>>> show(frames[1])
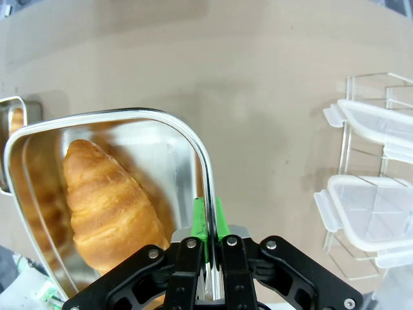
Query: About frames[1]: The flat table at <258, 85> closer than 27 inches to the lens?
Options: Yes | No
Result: Yes
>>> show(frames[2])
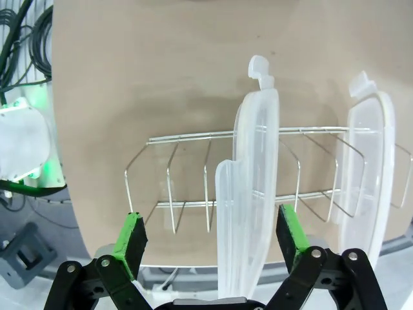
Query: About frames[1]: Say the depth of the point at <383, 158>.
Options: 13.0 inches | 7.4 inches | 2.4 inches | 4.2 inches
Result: 13.0 inches
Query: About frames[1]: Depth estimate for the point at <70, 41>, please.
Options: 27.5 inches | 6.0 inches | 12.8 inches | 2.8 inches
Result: 12.8 inches
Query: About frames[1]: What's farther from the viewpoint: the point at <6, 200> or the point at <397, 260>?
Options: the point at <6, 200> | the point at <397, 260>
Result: the point at <6, 200>
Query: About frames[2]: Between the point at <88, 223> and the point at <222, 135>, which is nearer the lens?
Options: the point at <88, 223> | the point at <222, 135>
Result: the point at <222, 135>
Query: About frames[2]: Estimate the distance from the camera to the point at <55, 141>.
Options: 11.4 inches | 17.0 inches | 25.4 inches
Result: 17.0 inches
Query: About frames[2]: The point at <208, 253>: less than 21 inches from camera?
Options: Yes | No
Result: Yes
